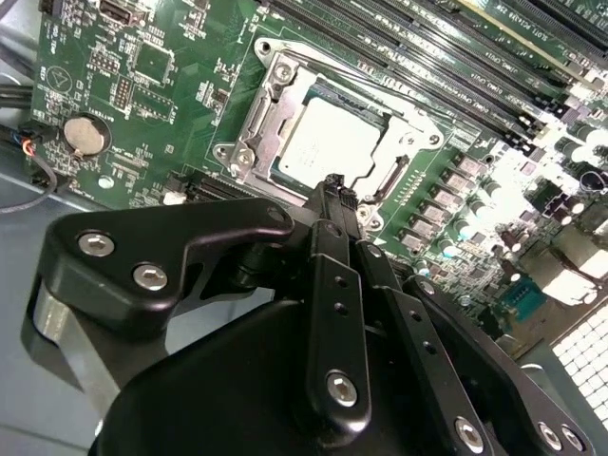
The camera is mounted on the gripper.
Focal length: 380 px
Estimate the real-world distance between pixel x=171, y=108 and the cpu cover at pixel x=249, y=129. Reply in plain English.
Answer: Approximately 41 mm.
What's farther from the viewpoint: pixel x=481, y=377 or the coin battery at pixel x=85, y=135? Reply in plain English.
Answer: The farther one is the coin battery at pixel x=85, y=135.
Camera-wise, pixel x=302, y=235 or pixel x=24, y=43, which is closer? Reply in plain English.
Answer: Pixel x=302, y=235, by the look of it.
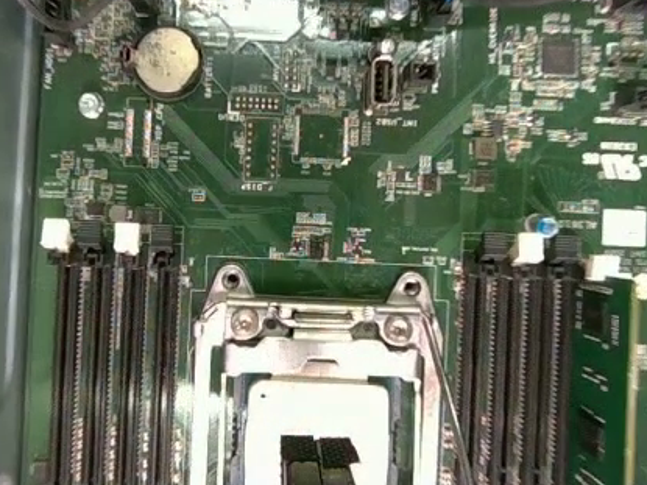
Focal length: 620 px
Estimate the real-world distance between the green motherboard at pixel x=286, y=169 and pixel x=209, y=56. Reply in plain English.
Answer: Approximately 43 mm.
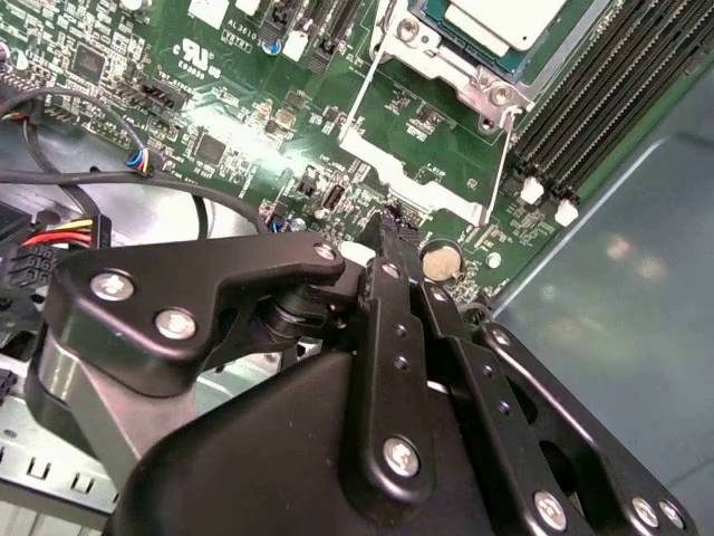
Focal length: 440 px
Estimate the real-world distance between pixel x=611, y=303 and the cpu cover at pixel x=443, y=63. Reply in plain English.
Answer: Approximately 116 mm.
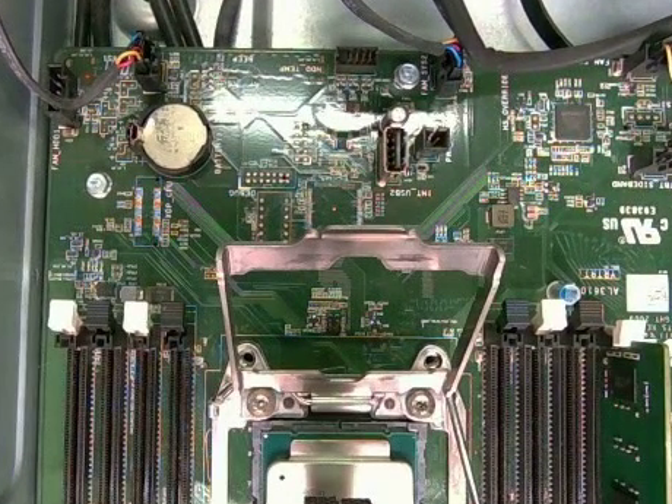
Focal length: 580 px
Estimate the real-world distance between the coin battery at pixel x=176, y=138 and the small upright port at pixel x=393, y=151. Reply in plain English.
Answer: Approximately 64 mm.
